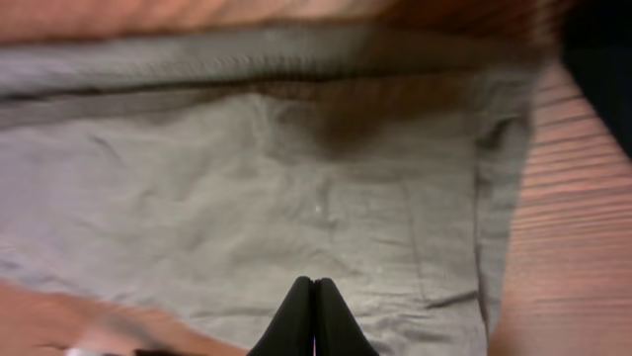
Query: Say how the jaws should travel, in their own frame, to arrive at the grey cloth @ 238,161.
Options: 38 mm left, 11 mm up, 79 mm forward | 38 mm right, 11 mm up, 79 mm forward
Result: 38 mm left, 11 mm up, 79 mm forward
